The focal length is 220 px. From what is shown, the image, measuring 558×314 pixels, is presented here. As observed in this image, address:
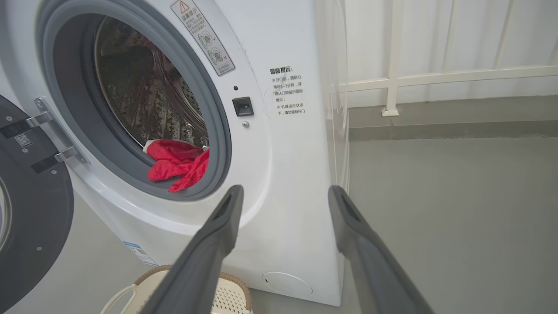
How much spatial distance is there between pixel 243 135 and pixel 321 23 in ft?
0.474

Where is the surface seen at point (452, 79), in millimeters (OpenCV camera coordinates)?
(641, -295, 770)

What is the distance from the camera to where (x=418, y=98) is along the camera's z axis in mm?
918

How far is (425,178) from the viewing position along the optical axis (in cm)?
68.5

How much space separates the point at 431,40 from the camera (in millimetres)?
737

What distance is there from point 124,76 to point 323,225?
1.666 feet

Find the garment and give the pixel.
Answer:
(176,168)

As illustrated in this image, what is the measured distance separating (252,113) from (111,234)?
843 millimetres

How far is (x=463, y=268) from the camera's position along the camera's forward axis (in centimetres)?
43.9

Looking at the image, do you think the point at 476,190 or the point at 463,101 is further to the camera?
the point at 463,101

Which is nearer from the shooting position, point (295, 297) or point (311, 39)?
point (311, 39)

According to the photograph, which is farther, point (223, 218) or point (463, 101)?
point (463, 101)

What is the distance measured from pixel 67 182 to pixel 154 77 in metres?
0.316

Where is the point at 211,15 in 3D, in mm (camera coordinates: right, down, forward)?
(-63, -131, 190)

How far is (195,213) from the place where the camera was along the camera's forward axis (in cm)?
39.0

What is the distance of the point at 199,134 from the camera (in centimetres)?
61.6

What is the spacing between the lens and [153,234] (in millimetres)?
454

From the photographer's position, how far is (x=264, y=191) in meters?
0.282
